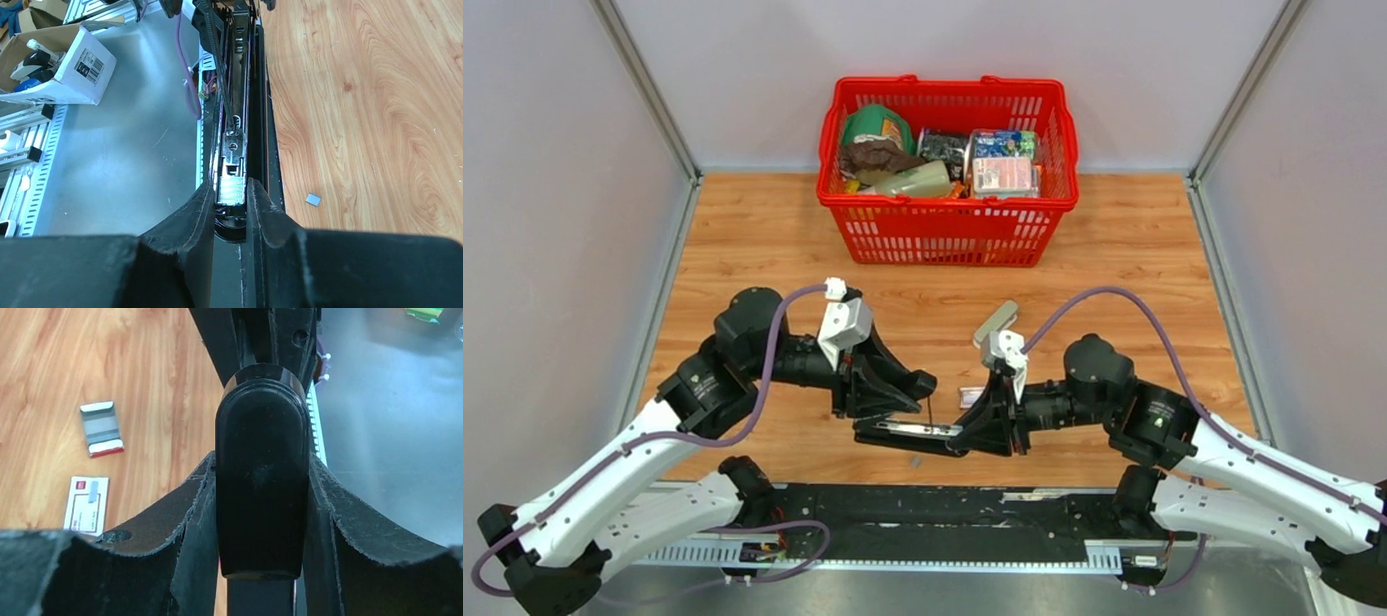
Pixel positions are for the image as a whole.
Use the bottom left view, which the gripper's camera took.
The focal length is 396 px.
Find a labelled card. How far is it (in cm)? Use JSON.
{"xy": [88, 505], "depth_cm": 41.8}
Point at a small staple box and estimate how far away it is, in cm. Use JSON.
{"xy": [100, 428], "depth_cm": 47.6}
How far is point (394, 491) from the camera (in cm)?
52.4
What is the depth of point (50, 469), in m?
0.443
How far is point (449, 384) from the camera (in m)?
0.668
